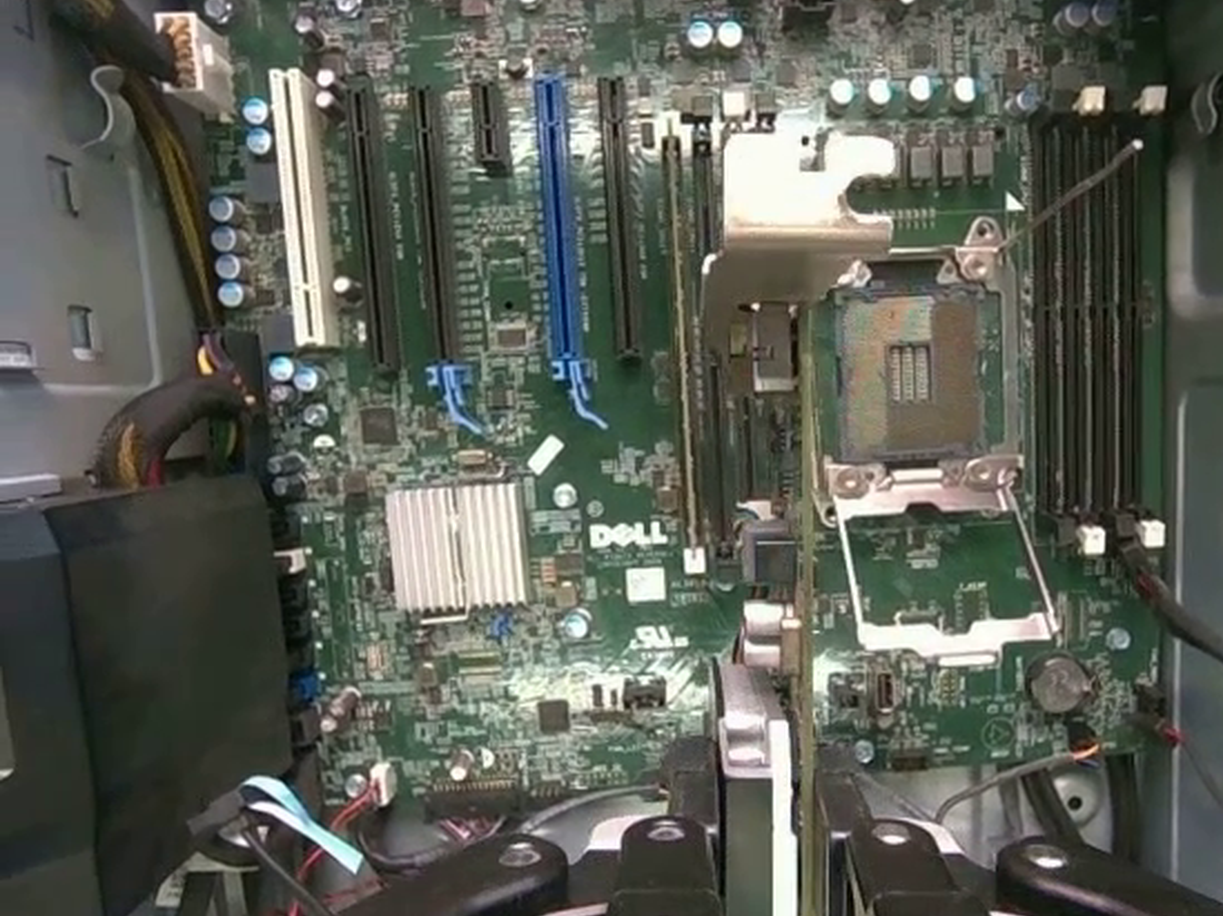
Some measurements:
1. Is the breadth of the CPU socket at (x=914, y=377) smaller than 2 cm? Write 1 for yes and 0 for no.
0
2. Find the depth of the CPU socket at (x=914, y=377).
30.3 cm.
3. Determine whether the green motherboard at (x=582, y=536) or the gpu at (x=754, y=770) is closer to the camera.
The gpu.
